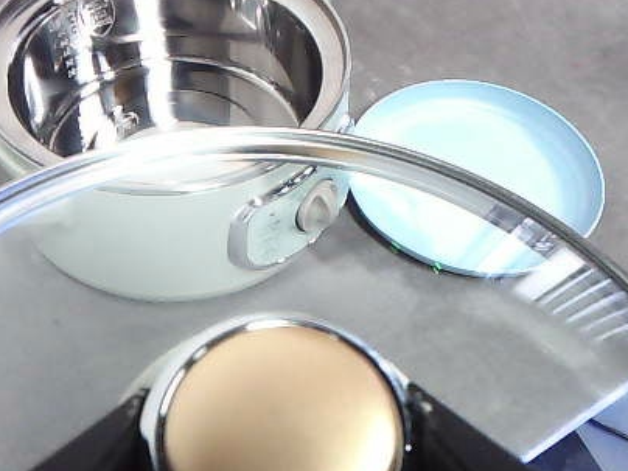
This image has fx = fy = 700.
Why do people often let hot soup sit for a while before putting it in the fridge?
Letting it cool a little keeps it from warming up the other food in the fridge.
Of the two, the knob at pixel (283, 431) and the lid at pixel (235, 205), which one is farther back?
The lid
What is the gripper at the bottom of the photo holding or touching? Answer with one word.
Lid
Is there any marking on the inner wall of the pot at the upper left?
Yes, there are small printed or stamped markings on the shiny inner wall.
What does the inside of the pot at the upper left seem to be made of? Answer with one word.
Metal
